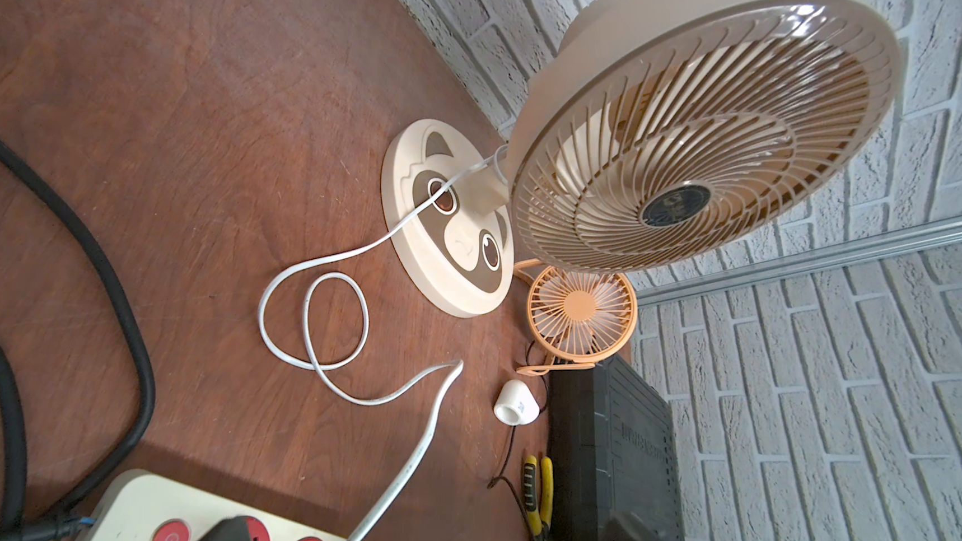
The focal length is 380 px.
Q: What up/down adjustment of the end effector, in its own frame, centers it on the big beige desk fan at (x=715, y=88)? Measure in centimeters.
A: 9.9 centimeters up
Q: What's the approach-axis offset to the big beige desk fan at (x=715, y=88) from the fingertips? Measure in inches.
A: 7.0 inches
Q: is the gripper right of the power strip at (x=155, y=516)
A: yep
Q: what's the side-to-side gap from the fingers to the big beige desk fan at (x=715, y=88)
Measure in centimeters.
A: 16.0 centimeters to the right
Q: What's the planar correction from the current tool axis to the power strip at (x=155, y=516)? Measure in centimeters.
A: 13.0 centimeters to the left / 7.3 centimeters down
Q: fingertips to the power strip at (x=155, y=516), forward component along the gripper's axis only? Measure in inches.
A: 2.2 inches
